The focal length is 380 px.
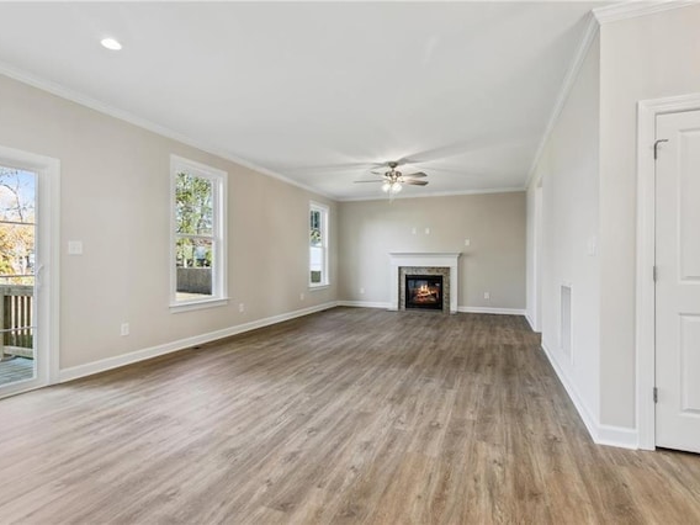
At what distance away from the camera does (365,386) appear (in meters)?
3.40

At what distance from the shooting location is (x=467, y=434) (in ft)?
8.05

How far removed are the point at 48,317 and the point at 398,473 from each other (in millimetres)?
3276

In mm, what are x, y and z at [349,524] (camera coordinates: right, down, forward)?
(-3, 1106, 1594)

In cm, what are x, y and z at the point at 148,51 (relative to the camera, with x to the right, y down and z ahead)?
(-148, -155, 276)

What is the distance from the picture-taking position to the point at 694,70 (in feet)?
7.08

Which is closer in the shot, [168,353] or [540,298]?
[168,353]

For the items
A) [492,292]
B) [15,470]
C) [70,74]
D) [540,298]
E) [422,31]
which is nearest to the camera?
[15,470]

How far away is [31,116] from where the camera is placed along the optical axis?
322 cm

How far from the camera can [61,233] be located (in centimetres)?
341

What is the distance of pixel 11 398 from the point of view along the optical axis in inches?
119

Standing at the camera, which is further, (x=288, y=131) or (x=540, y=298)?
(x=540, y=298)

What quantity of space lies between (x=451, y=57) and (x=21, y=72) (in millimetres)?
3468

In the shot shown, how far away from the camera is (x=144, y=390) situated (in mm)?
3244

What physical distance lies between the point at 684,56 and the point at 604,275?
1314 millimetres

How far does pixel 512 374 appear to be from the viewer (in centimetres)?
377

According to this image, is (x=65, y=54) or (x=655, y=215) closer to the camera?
(x=655, y=215)

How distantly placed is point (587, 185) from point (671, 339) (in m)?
1.10

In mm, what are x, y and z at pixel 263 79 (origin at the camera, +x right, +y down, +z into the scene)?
(-738, -1553, 3193)

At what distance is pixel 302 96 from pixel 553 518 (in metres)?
3.52

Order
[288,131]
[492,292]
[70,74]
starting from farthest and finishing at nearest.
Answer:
[492,292] → [288,131] → [70,74]

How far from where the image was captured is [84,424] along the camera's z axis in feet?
8.39

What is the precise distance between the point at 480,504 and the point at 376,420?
3.35ft
